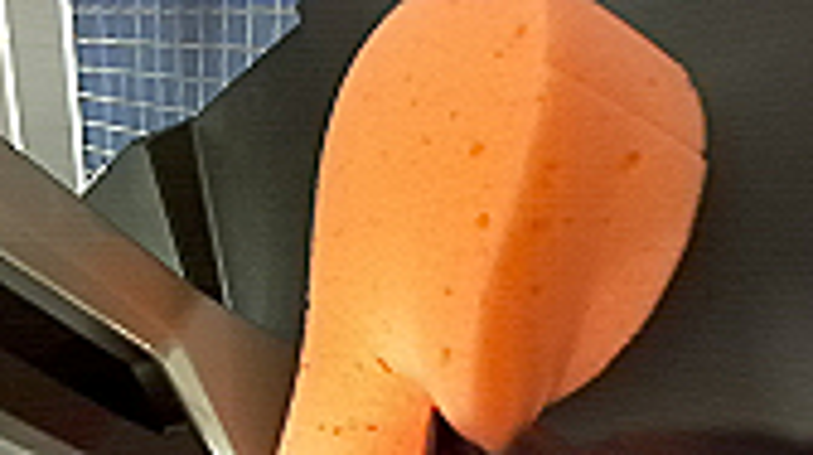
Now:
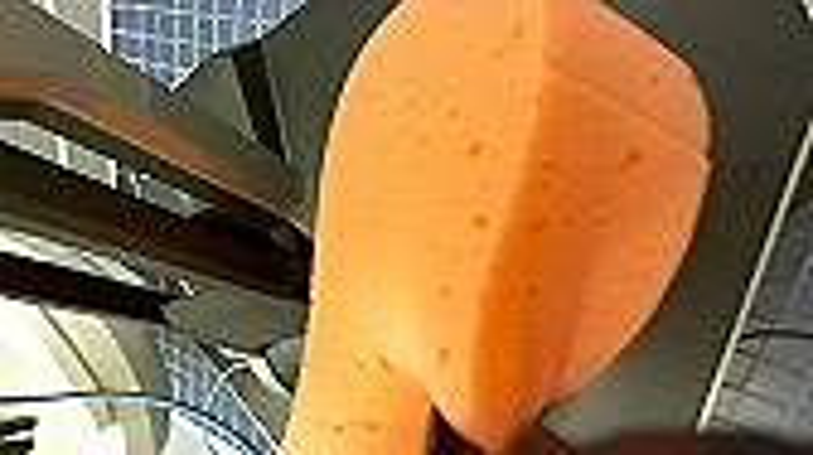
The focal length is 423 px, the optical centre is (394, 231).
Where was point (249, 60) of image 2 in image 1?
[171, 143]
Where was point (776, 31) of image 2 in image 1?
out of view
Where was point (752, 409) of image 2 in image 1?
out of view
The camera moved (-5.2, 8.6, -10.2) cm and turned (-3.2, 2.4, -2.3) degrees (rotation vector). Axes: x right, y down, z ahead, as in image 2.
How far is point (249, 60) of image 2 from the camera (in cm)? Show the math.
Same point in image 1: (171, 143)
Lens distortion: small
Corrected for the turn = (171, 143) rotated by (3.2, -2.4, 2.3) degrees = (149, 106)
Parallax in x = 149 - 249 = -100 px
Pixels from centre = 149 - 394 = -245 px
Depth = (focal length * move right - pixels from centre * move ahead) / parallax = (423 * (-5.2) - (-245) * (-10.2)) / (-100) = (-2199.6 - 2499) / (-100) = -4698.6 / (-100) = 47.0 cm
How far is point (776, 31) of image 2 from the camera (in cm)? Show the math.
Same point in image 1: out of view, so can't triangulate
Estimated depth: about 24.1 cm
